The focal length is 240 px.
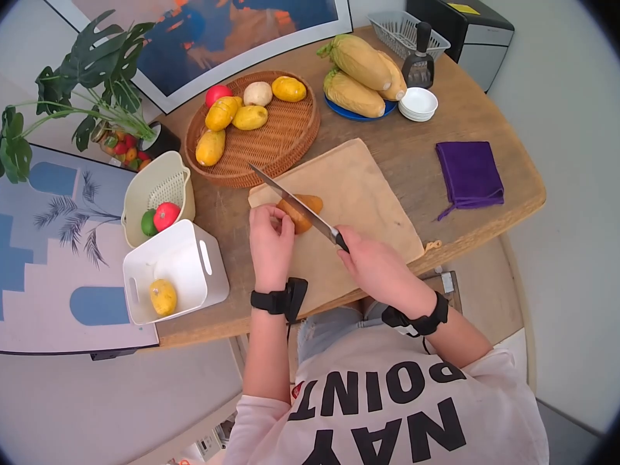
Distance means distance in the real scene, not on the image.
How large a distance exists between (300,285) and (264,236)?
0.103 meters

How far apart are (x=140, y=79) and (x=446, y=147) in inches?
34.07

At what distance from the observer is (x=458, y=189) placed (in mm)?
417

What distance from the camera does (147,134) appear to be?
490mm

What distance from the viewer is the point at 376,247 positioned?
1.006ft

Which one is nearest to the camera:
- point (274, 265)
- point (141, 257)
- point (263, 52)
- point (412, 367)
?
point (412, 367)

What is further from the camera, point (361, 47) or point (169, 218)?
point (169, 218)

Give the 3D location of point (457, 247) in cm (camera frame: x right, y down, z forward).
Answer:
(29.2, 2.8, 40.7)

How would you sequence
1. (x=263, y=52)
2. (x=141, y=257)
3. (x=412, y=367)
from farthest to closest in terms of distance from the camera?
(x=263, y=52), (x=141, y=257), (x=412, y=367)

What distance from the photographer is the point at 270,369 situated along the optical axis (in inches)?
12.06

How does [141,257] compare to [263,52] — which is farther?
[263,52]

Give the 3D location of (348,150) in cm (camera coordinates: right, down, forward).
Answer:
(7.8, -16.6, 46.1)

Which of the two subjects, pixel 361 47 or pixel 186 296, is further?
pixel 186 296

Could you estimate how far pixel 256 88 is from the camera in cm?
48.8

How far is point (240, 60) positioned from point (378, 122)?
482mm

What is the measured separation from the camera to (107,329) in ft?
1.236

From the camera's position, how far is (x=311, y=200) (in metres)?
0.430

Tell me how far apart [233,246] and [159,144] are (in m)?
0.543

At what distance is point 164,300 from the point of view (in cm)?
43.1

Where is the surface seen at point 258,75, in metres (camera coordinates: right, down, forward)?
(-0.137, -0.439, 0.549)

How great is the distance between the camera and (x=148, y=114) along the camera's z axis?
0.622 meters

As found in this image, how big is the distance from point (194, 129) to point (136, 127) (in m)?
0.169

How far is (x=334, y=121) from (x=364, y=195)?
0.685 ft
